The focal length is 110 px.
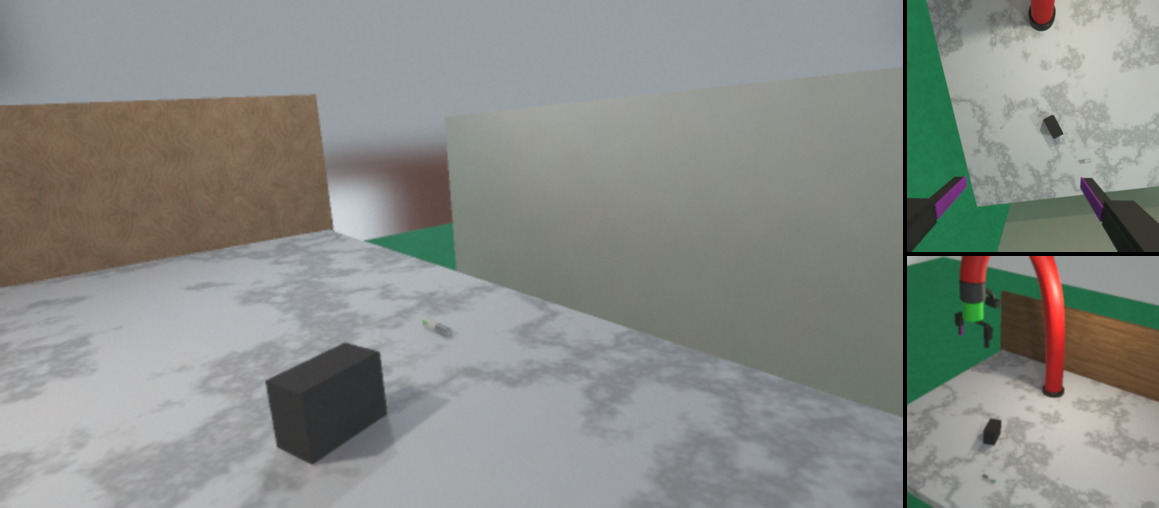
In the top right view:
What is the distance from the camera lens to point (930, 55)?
1240 mm

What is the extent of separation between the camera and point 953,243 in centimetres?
156.4

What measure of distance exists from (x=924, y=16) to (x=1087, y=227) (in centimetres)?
237.6

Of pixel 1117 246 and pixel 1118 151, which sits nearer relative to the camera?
pixel 1117 246

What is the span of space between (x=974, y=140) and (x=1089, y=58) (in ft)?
1.756

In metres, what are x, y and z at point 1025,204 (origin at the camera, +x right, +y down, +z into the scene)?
(-0.064, 0.643, 0.909)

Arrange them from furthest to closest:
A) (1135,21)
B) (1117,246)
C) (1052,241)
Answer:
(1052,241)
(1135,21)
(1117,246)

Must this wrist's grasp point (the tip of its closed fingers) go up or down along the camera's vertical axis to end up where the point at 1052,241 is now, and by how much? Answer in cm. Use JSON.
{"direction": "down", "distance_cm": 59.9}

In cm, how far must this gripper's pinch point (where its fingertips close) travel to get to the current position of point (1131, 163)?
53.2

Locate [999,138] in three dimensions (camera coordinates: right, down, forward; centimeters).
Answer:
(-13.7, 5.0, 44.7)

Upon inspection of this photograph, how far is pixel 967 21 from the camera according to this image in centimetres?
39.4

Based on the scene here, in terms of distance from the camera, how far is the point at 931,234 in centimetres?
155.9

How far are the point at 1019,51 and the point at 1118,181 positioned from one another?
2.087 ft

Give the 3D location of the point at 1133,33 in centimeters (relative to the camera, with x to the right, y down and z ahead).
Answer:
(34.4, -31.7, 37.9)

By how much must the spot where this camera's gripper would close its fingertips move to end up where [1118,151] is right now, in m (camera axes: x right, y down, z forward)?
(0.344, 0.050, 0.332)

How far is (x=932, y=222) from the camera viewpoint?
0.070m

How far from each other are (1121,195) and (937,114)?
1.996 metres

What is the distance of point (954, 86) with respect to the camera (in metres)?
0.426

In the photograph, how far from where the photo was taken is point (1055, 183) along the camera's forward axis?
463mm

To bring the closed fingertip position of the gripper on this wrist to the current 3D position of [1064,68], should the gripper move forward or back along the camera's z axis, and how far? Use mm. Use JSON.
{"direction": "forward", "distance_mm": 299}

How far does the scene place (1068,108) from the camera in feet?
1.380

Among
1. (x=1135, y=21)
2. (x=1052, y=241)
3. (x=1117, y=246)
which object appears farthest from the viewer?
(x=1052, y=241)

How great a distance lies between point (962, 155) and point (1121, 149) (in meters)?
1.577

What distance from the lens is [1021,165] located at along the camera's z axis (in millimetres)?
459

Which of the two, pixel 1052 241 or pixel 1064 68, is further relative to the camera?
pixel 1052 241

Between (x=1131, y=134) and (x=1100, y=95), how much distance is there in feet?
0.646

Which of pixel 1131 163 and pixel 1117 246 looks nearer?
pixel 1117 246
